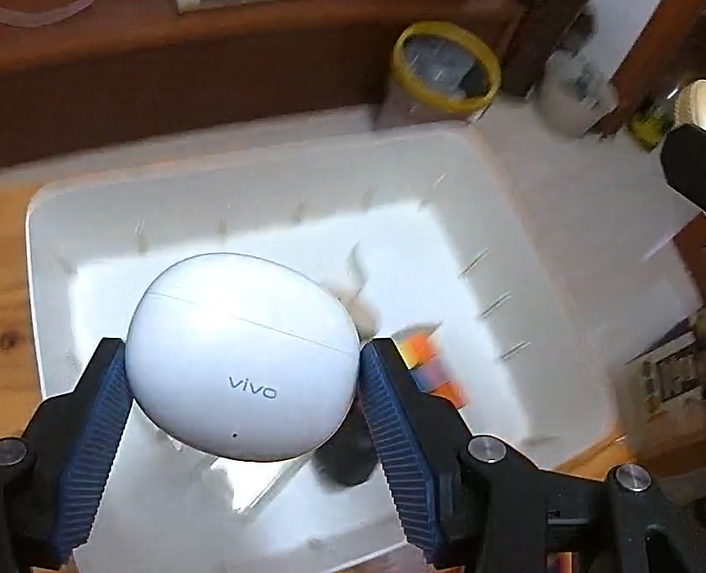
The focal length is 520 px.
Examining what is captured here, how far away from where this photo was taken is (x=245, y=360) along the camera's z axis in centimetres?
9.7

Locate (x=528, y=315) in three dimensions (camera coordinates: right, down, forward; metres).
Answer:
(0.125, 0.023, 0.355)

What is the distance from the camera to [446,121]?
1124mm

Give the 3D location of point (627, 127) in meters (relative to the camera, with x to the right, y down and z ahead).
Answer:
(1.066, -0.544, 1.705)

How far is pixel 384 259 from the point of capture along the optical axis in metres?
0.398

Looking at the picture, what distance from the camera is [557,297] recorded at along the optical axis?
1.073 ft

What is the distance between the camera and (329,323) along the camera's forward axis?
109 millimetres

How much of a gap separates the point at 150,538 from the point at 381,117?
114.7 cm

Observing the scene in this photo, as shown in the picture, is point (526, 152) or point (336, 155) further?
point (526, 152)

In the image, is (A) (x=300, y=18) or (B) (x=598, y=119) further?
(B) (x=598, y=119)

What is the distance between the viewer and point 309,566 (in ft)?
0.774

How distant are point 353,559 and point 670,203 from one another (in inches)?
72.32

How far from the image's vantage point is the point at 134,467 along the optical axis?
0.284m

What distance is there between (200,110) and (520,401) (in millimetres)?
1010

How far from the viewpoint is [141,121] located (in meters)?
1.062

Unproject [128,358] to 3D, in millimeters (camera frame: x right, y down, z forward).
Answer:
(-45, 16, 99)

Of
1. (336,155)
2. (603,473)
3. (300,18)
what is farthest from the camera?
(300,18)

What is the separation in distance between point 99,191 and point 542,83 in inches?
60.99

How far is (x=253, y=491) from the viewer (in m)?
0.299

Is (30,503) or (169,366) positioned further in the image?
(169,366)

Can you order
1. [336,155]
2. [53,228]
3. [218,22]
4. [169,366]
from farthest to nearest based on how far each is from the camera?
[218,22], [336,155], [53,228], [169,366]

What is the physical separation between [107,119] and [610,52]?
152.3 centimetres

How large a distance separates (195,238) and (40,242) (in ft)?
0.399
